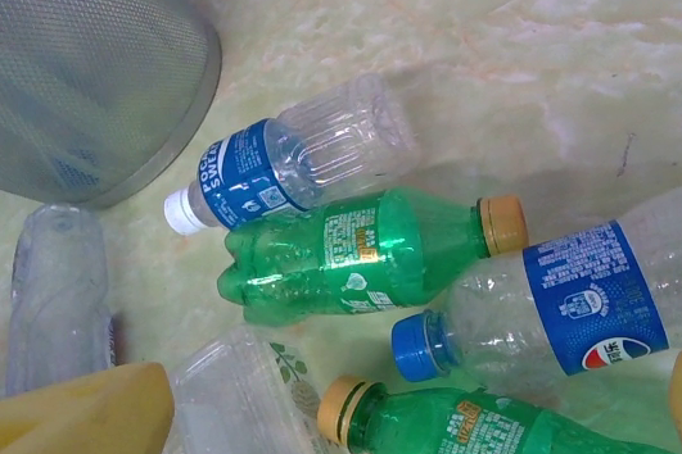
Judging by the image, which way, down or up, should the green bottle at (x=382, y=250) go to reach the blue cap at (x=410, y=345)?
down
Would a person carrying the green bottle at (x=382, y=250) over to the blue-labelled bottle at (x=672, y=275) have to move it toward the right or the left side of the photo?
right
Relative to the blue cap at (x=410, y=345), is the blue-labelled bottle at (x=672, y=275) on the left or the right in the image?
right
